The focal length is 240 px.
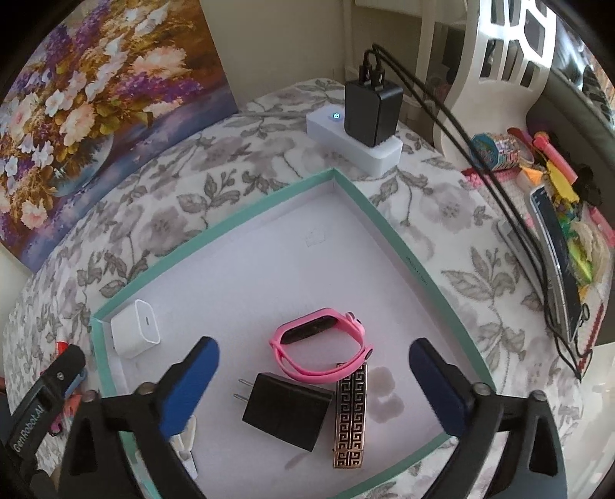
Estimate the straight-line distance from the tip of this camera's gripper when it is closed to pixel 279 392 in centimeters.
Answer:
4.5

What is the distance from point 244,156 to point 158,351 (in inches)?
9.30

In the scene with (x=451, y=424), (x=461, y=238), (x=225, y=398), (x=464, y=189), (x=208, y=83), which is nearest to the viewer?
(x=451, y=424)

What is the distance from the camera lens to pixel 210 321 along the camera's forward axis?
181 mm

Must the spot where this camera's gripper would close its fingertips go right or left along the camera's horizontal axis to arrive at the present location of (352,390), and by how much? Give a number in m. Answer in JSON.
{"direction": "right", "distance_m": 0.026}

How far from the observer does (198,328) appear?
0.588 ft

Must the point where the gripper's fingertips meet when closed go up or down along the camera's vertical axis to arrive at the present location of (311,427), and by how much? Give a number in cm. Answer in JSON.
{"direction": "down", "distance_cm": 5.8}

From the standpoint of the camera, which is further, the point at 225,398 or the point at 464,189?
the point at 464,189

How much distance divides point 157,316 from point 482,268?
311 millimetres

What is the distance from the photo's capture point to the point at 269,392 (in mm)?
133

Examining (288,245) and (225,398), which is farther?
(288,245)

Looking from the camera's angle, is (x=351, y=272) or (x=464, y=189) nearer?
(x=351, y=272)

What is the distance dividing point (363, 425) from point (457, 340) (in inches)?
3.62

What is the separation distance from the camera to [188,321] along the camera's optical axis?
18.2 cm

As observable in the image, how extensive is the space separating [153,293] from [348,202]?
0.206 meters

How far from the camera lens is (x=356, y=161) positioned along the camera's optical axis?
231mm

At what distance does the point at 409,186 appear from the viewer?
0.222 metres

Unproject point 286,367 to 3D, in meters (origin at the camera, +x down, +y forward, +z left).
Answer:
(0.068, 0.154, 0.017)

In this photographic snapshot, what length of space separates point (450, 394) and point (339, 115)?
283 mm

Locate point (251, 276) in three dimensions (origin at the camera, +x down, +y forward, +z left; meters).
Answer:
(0.005, 0.194, 0.050)

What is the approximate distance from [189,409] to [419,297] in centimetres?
17.1

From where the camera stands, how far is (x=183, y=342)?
0.576ft

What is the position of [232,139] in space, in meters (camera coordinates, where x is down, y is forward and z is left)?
(-0.180, 0.276, 0.109)

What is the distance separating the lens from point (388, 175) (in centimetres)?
23.0

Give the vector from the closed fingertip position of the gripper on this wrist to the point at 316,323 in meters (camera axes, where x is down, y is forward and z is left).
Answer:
(-0.001, 0.029, -0.002)

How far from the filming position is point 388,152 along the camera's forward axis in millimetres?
210

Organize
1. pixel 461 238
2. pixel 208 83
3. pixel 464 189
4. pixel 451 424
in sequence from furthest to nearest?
pixel 208 83 > pixel 464 189 > pixel 461 238 > pixel 451 424
